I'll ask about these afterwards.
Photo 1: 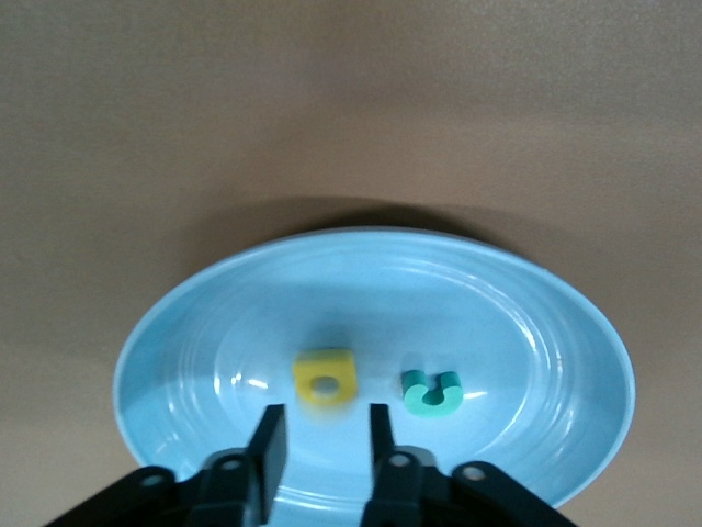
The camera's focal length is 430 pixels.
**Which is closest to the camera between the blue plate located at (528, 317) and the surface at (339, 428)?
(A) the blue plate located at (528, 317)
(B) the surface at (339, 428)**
A

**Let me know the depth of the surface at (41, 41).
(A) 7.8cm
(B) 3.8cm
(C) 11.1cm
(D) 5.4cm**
C

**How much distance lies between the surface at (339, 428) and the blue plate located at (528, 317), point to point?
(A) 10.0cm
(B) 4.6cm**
A

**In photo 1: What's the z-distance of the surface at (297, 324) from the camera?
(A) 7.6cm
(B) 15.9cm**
B

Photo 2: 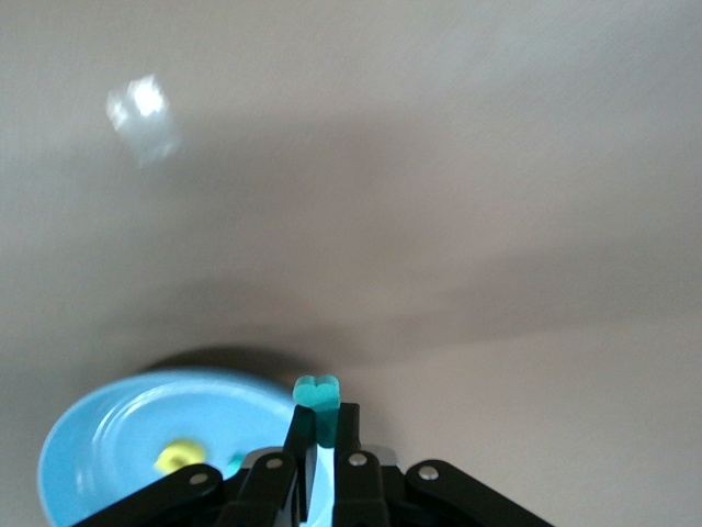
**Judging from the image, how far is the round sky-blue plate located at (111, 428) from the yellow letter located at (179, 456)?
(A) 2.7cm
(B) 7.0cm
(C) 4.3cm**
C

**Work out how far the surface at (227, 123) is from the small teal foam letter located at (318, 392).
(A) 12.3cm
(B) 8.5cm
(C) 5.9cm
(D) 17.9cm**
A

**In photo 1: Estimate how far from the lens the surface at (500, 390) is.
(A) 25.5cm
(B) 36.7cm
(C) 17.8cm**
C

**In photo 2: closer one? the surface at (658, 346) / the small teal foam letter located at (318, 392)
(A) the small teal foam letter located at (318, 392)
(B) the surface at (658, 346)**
A

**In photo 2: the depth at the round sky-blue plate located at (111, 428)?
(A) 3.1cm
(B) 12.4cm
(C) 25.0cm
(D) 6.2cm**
C

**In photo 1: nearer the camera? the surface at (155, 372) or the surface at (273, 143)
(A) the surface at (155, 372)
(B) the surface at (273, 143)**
B

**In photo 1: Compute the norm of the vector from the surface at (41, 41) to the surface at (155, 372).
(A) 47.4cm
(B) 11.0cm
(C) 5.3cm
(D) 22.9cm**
B

